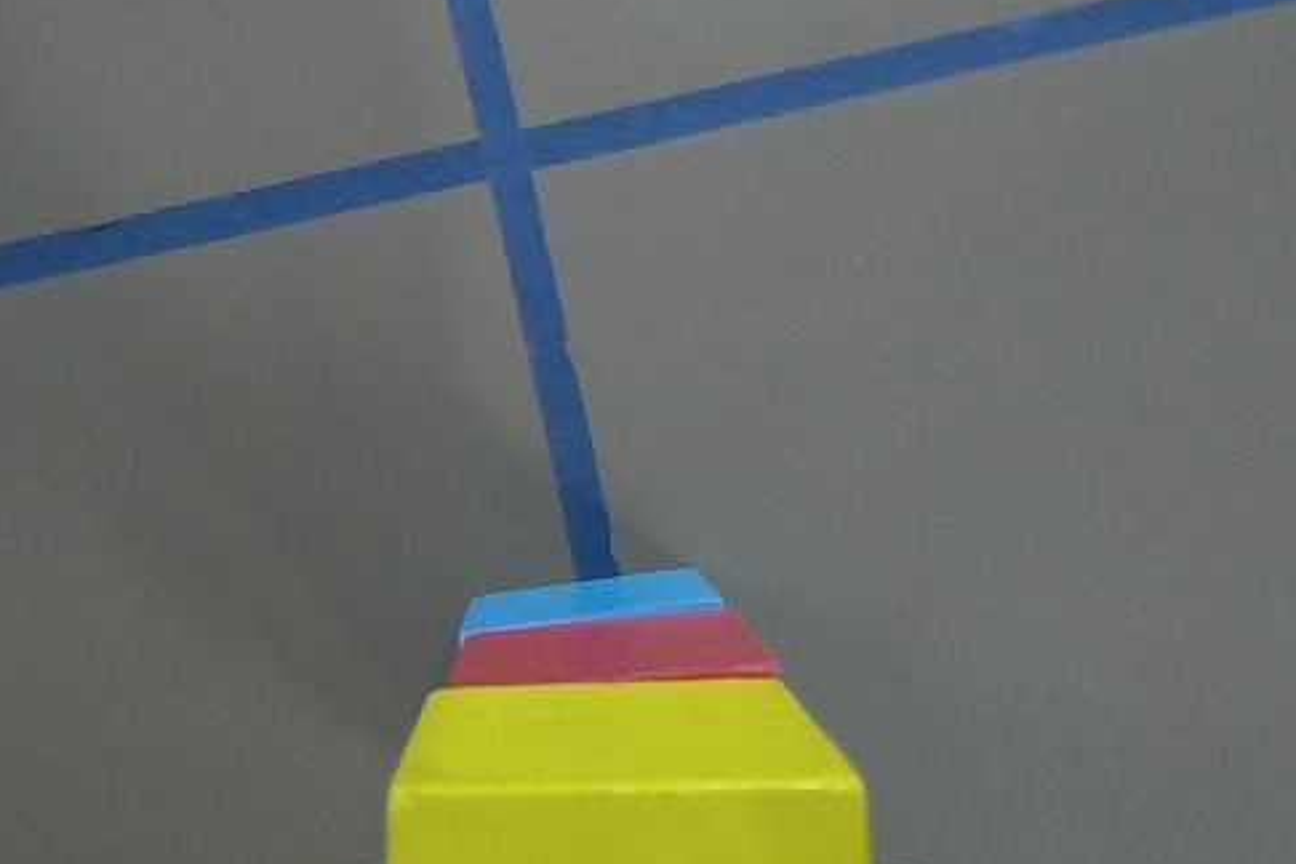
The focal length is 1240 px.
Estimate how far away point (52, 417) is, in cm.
27.7
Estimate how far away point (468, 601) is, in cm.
27.3
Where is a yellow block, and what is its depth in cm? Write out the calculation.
Location: (569, 788)
Opposite edges: (393, 788), (862, 788)
Span in the image = 862 - 393 = 469 px
Real span ≈ 5.2 cm
Distance = focal length * real span / span in the image = 1240 * 5.2 / 469 = 13.7 cm
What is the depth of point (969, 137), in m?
0.284
